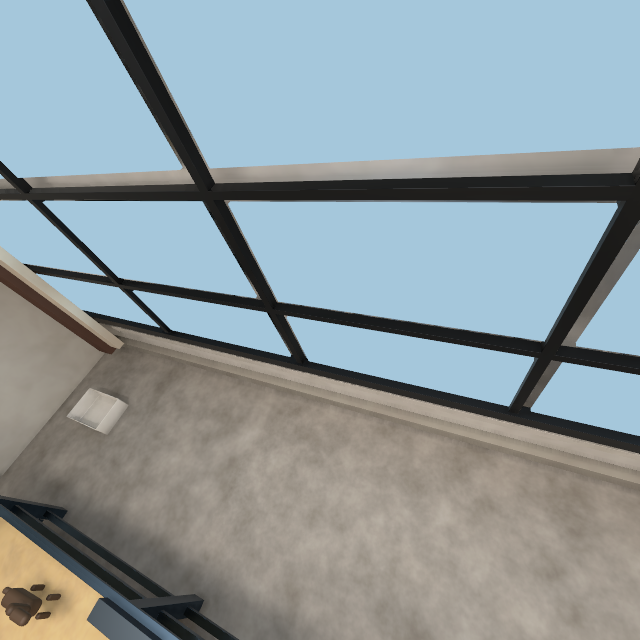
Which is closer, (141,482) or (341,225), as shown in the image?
(341,225)

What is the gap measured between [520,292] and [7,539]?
3.545 m

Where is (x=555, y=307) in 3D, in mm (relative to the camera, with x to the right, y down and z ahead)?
(890, -47, 1205)

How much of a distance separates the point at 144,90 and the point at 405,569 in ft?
10.252

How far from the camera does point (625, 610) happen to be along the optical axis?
1961 mm

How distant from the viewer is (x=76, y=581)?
197.6cm

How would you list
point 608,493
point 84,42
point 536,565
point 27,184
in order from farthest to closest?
point 608,493 → point 536,565 → point 27,184 → point 84,42

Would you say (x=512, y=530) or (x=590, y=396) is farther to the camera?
(x=512, y=530)

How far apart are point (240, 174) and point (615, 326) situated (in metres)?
1.615

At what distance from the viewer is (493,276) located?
119.4 centimetres

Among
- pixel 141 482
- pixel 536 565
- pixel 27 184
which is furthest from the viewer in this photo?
pixel 141 482

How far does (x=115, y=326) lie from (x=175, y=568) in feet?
7.829

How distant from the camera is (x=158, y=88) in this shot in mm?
1091

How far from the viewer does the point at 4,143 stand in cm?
163.3

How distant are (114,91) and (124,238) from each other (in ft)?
3.239

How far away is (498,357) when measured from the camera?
1567mm

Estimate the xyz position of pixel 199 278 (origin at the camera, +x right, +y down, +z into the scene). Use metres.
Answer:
(-0.763, -0.263, 2.020)

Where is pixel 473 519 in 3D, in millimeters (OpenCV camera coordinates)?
(1158, 1505, 2406)

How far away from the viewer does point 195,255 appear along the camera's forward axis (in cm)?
182.3

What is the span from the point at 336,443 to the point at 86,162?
272.1 cm

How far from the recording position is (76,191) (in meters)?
1.738

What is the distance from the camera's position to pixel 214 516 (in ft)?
9.351
